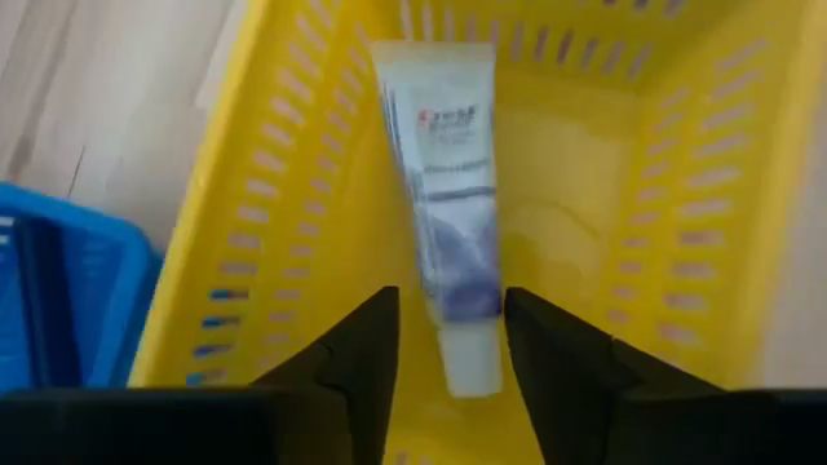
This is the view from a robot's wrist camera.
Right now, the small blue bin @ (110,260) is 13.0 cm from the gripper tips.
